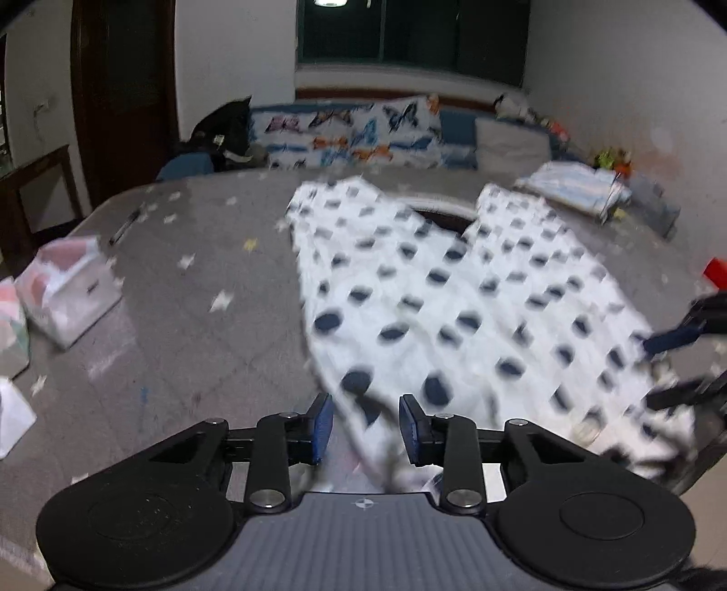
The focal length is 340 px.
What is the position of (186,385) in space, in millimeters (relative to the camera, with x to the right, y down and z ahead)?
(-124, 45, 209)

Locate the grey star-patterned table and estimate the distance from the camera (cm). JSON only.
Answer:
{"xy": [182, 296], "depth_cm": 28.5}

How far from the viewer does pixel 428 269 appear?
0.317 meters

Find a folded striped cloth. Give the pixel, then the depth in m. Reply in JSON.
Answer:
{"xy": [573, 187], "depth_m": 0.547}

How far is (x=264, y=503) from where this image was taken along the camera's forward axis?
0.061 metres

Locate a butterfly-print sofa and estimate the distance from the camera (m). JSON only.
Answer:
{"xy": [355, 132], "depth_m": 1.729}

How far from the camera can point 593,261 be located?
376mm

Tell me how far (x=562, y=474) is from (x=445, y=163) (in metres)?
2.117

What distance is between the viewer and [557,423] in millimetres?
184

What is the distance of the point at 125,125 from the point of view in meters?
1.624

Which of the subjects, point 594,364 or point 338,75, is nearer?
point 594,364

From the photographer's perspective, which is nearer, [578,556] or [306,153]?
[578,556]

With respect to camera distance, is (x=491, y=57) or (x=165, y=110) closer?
(x=165, y=110)

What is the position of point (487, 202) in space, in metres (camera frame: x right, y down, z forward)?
(0.195, -0.189, 0.499)

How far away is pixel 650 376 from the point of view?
0.706 feet

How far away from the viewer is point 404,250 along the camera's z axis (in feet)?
1.143

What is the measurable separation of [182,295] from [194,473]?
26.7cm

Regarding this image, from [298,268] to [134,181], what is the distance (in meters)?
2.431

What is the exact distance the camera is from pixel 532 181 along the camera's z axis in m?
0.597

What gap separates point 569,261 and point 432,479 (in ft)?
1.103
